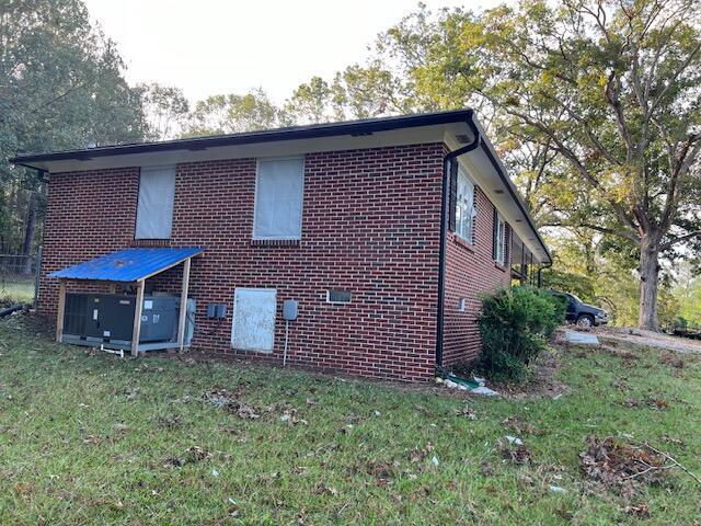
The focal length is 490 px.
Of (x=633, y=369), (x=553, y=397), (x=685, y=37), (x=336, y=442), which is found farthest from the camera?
(x=685, y=37)

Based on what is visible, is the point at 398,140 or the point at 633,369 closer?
the point at 398,140

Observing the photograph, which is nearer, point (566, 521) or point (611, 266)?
point (566, 521)

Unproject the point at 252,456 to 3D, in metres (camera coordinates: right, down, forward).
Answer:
(-0.75, 1.49, 3.76)

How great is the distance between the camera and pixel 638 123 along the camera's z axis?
22.4 meters

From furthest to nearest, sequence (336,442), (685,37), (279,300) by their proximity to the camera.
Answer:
1. (685,37)
2. (279,300)
3. (336,442)

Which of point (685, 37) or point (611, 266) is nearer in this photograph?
point (685, 37)

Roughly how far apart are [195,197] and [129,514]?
677 centimetres

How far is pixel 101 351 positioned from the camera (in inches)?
307

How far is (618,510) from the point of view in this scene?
3197 mm

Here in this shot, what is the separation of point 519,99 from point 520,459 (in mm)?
20947

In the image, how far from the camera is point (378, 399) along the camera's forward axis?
19.0 ft

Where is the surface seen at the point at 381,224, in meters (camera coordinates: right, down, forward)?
(0.47, -0.59, 7.39)

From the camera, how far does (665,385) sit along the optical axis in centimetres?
816

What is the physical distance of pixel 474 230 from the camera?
9727 mm

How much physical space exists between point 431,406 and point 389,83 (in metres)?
26.2

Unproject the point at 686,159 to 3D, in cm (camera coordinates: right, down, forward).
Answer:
(1441, -444, 2100)

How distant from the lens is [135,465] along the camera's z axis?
11.3 feet

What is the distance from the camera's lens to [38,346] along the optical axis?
7793 millimetres

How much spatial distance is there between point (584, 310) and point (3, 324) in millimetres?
22450

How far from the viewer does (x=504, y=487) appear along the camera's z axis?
11.4ft

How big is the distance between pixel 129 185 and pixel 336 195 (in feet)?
14.7

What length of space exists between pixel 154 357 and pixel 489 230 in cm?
749
